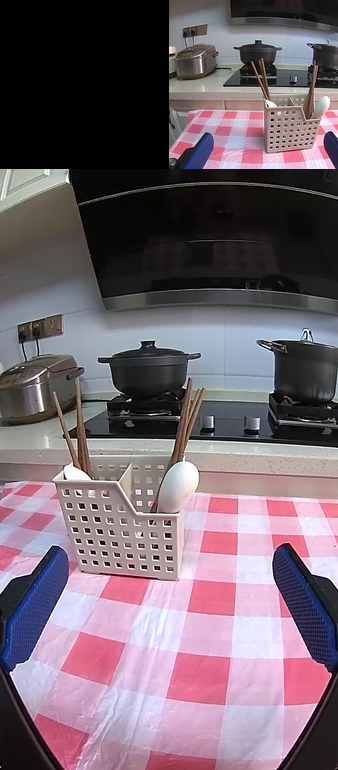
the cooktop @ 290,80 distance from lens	0.66 m.
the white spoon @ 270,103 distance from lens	0.32 m.
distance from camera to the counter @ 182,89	0.63 m.
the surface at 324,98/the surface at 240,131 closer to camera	The surface at 324,98.
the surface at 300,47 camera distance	1.07 m.
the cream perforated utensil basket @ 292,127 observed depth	0.31 m.
